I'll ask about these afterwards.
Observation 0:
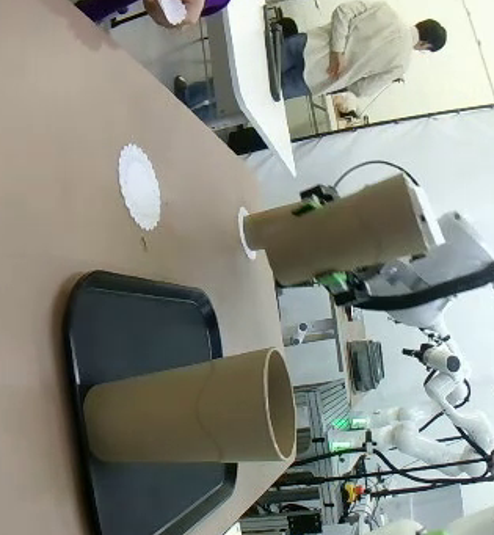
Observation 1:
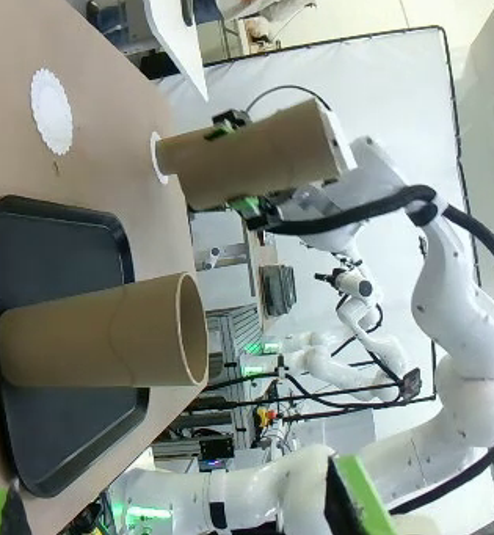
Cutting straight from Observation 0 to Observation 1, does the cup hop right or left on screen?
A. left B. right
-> A. left
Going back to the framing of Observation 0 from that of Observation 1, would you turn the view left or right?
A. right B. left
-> B. left
